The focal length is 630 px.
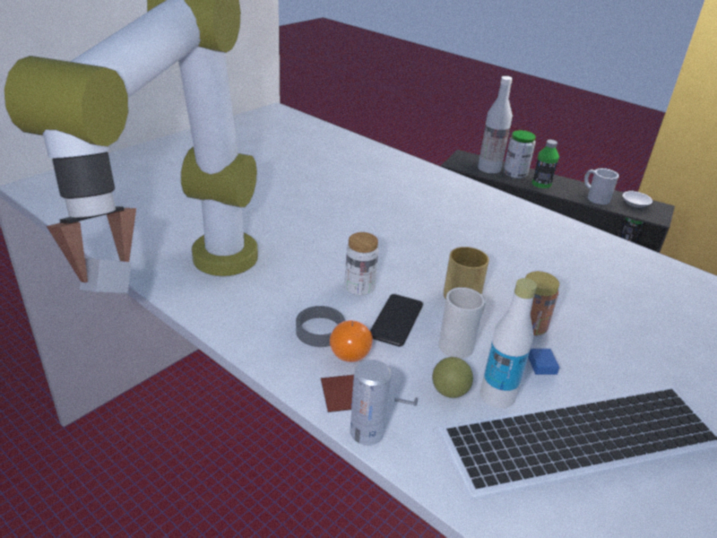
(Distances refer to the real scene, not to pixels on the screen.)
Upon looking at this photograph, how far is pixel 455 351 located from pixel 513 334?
0.604 feet

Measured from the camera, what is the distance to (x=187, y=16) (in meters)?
0.965

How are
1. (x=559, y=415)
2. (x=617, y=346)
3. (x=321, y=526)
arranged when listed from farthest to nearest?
1. (x=321, y=526)
2. (x=617, y=346)
3. (x=559, y=415)

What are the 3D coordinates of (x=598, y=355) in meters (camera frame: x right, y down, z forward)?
(0.442, 0.159, 1.160)

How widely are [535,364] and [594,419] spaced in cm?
14.0

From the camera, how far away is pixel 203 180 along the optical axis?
1.192m

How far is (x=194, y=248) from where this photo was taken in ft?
4.296

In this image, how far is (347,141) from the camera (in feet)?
6.269

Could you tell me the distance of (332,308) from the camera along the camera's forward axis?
118.8 centimetres

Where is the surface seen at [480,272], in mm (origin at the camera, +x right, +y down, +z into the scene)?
(236, 6, 1215)

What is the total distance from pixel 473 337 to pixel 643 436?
0.308 meters

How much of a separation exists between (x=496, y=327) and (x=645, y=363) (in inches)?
14.25

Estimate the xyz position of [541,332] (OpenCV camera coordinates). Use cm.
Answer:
(34.5, 11.9, 118.6)

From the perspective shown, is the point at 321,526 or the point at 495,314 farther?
the point at 321,526

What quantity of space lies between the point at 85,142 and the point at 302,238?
2.130 ft

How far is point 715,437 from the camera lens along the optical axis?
989 millimetres

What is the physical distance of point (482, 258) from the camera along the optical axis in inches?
49.58

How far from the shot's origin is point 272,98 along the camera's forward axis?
212.5 centimetres

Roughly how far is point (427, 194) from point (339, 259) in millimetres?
401

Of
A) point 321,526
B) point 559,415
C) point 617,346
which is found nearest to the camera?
point 559,415

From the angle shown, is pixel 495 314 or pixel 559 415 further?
pixel 495 314

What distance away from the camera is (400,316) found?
1.208 m

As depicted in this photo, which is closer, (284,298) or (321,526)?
(284,298)
